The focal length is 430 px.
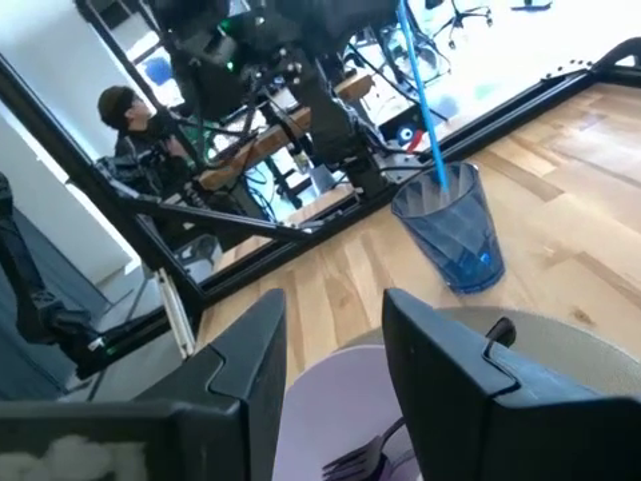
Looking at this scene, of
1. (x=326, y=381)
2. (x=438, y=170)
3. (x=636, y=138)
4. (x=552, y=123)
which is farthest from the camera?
(x=552, y=123)

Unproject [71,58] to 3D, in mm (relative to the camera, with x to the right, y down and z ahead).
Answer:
(-1986, -1453, 3353)

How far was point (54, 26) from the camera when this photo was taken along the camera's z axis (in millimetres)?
3252

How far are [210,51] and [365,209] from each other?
37.2cm

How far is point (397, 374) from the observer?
97mm

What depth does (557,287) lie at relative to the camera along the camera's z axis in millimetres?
403

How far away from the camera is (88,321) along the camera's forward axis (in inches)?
31.00

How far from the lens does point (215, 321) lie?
2.306 feet

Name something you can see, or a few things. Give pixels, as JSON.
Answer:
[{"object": "person", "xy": [131, 114]}]

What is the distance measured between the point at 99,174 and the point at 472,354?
668 mm

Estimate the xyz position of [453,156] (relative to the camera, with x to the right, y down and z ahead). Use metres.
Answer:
(0.205, -0.129, 0.682)

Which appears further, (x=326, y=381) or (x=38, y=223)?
(x=38, y=223)

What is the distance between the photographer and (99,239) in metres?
3.664

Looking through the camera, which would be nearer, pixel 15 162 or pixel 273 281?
pixel 273 281

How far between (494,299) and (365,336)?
0.462ft

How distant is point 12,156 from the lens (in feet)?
10.690

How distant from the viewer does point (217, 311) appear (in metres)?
0.725

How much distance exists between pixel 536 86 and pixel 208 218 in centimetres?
56.0
